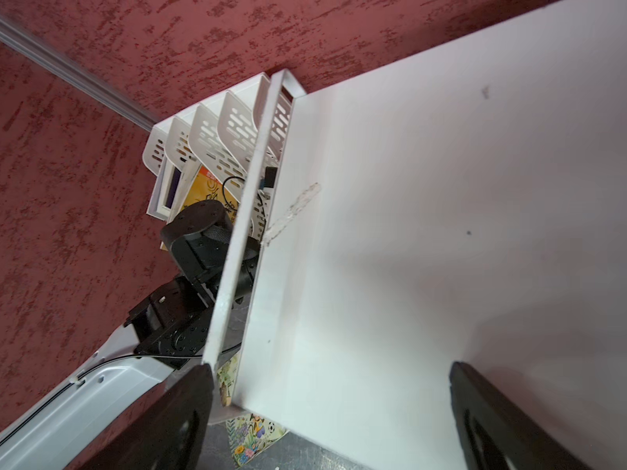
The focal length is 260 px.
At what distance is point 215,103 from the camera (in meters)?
0.473

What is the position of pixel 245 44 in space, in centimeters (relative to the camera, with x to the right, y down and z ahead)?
(-10.9, -28.8, 42.6)

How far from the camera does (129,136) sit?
69.2cm

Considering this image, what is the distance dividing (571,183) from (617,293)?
0.039 metres

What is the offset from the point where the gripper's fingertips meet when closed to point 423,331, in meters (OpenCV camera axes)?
(0.041, -0.011, 0.014)

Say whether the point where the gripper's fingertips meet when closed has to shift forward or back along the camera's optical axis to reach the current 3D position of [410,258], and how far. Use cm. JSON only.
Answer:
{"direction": "forward", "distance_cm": 2.6}

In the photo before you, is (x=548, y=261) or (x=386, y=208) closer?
(x=548, y=261)

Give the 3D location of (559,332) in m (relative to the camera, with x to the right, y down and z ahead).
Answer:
(0.085, 0.031, 0.087)

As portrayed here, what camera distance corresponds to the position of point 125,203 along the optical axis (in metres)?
0.693

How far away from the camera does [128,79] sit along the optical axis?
0.589m

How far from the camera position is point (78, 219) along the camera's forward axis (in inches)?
24.50

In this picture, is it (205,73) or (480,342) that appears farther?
(205,73)

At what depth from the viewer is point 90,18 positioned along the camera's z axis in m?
0.456

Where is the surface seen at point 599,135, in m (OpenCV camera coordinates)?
(0.111, -0.036, 0.095)

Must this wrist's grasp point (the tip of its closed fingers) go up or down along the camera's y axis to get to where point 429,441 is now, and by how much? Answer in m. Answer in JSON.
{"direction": "down", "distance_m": 0.024}

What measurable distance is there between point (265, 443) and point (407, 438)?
1.711ft

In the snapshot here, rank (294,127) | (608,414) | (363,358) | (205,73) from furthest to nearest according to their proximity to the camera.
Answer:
1. (205,73)
2. (294,127)
3. (363,358)
4. (608,414)

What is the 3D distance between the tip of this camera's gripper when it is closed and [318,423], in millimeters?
41

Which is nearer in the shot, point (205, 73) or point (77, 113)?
point (205, 73)

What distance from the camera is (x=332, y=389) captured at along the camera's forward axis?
124 mm

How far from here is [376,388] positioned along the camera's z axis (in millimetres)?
114

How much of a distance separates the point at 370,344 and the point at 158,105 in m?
0.755

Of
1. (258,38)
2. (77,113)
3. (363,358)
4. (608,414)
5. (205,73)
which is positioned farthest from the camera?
(77,113)

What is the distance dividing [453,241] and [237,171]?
0.499 metres

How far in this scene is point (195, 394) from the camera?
0.087 m

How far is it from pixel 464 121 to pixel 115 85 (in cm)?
77.4

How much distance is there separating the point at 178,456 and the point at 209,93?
620 millimetres
